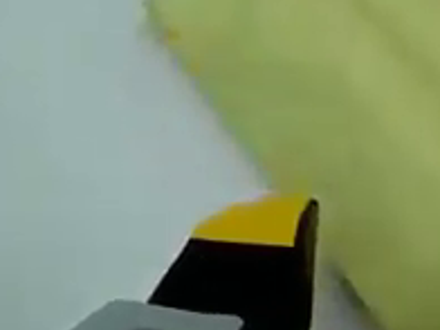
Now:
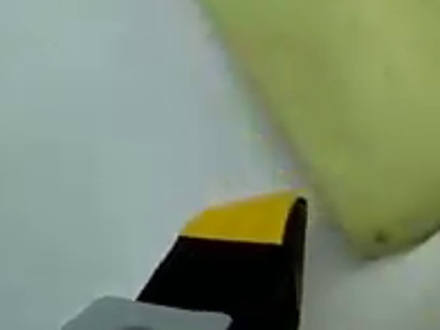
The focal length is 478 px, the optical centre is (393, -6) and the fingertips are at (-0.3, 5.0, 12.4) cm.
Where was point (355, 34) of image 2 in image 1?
[381, 145]
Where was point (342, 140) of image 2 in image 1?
[376, 253]
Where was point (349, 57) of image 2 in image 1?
[383, 177]
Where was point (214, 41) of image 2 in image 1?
[236, 159]
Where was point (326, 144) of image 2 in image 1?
[360, 257]
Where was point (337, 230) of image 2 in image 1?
[370, 327]
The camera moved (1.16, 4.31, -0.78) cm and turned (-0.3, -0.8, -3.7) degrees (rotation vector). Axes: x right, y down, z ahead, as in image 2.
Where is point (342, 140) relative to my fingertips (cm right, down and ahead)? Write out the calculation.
In image 1: (376, 253)
Lens distortion: too large to triangulate
Depth ~ 14.8 cm
Right of the camera ~ -1.6 cm
Down from the camera ~ 4.7 cm
Offset = (right, down, depth) - fingertips = (-1.6, 4.7, 14.8) - (-0.3, 5.0, 12.4) = (-1.3, -0.3, 2.4) cm
Between the fingers? no
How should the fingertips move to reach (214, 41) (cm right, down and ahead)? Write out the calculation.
In image 1: (236, 159)
Lens distortion: too large to triangulate
Depth ~ 17.3 cm
Right of the camera ~ -6.8 cm
Down from the camera ~ 1.8 cm
Offset = (right, down, depth) - fingertips = (-6.8, 1.8, 17.3) - (-0.3, 5.0, 12.4) = (-6.5, -3.2, 4.9) cm
Between the fingers? no
